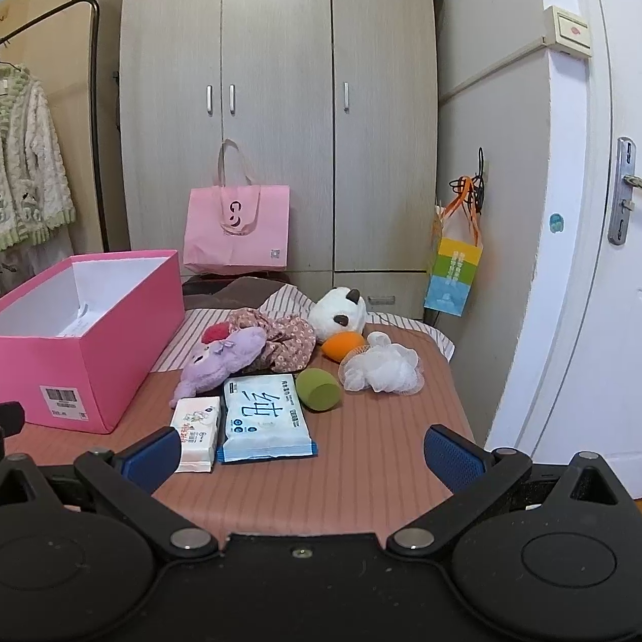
The real-world width of the white panda plush is close to 7.6 cm.
The depth of the white panda plush is 47.2 cm.
Out of the pink box and the tall three-door wardrobe @ x=320, y=80, closest to the camera is the pink box.
